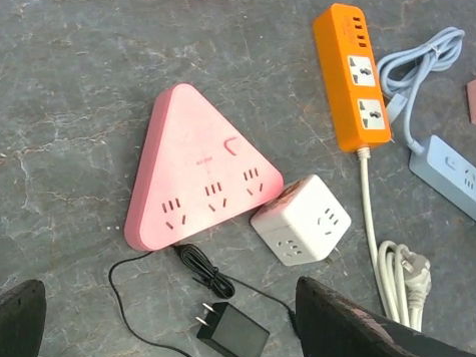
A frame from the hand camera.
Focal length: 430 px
If the pink triangular power strip at pixel (x=206, y=177) were picked up and set down at the orange power strip at pixel (x=340, y=27), it would have traveled across the image to the right.
In image coordinates, the white charger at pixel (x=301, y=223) lies on the following side of the gripper: right.
Considering only the image's vertical axis, the way the orange power strip at pixel (x=340, y=27) lies from the white charger is up.
